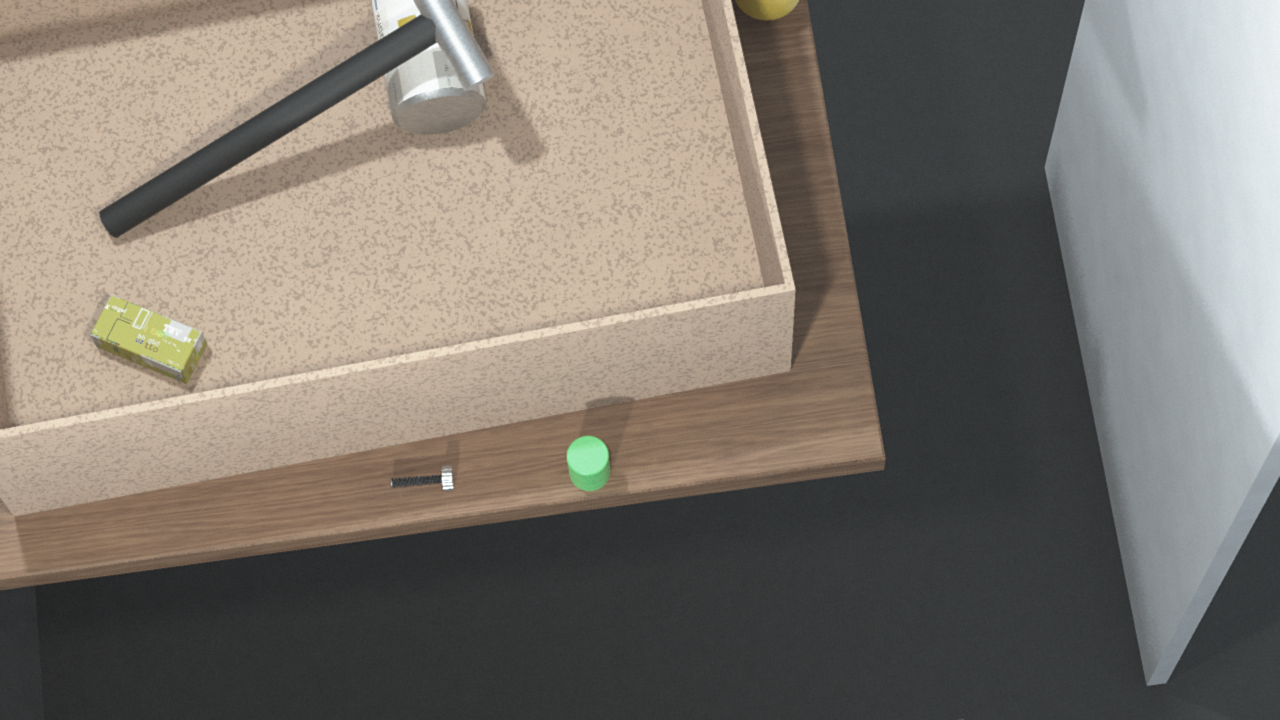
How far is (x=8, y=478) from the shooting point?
226.6 cm

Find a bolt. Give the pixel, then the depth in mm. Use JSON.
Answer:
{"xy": [428, 480], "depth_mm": 2333}

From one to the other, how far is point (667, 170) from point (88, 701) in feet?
3.467

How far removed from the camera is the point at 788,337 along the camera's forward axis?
90.51 inches

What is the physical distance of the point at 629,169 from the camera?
7.963ft

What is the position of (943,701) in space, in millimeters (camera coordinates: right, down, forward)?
(307, 345, 3132)

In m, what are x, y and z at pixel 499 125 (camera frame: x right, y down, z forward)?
(-0.111, -0.185, 2.443)

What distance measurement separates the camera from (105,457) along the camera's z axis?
89.10 inches

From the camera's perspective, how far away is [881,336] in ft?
10.723

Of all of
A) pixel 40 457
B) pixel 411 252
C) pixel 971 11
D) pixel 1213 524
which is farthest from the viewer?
pixel 971 11

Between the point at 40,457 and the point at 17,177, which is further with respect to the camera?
the point at 17,177

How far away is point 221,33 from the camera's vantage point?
2.477 m

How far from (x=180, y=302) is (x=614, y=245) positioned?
339mm

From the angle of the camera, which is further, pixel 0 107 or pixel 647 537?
pixel 647 537

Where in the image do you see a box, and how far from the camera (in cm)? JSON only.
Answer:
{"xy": [149, 339], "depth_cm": 235.7}

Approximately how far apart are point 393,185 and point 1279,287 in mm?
686

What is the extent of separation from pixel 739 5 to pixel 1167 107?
424 mm

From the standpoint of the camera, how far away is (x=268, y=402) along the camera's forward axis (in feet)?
7.286

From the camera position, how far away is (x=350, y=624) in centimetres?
317.5
